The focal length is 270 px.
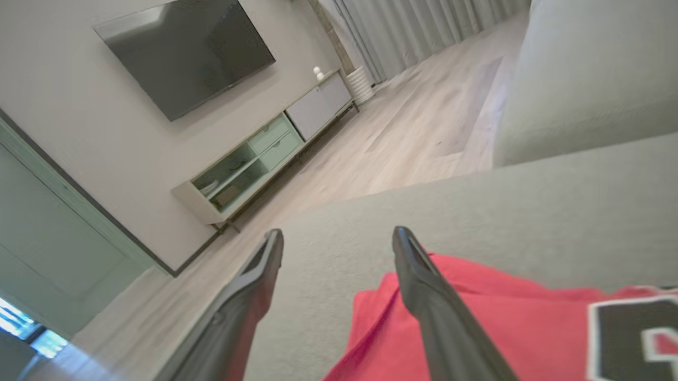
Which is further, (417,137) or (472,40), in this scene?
(472,40)

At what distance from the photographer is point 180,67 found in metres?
2.10

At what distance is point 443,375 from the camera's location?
59mm

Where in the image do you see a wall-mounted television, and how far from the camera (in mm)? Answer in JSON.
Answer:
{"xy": [185, 49], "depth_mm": 2156}

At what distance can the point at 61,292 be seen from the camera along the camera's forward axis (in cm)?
194.5

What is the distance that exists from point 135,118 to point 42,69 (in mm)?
554

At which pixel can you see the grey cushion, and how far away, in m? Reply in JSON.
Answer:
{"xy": [506, 210], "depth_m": 0.249}

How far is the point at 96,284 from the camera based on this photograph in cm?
210.3

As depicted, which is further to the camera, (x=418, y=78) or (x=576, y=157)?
(x=418, y=78)

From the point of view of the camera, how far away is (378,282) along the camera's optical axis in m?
0.26

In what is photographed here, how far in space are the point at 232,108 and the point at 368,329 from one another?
2.58 meters

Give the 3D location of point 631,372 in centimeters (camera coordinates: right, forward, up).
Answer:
(11.0, 9.1, -6.8)

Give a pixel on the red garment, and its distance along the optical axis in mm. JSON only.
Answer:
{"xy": [535, 335], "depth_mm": 121}

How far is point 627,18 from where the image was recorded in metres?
0.47

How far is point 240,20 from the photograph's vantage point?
8.248 ft

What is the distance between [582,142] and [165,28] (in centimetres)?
262.3

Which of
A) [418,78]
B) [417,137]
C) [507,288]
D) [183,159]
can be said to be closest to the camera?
[507,288]

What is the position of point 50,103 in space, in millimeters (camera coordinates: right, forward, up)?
(-1786, 1629, 547)

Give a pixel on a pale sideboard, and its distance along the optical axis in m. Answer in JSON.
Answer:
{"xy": [257, 159], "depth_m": 2.100}

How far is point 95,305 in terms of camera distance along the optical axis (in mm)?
2082

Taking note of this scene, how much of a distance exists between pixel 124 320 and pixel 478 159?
240.4 cm
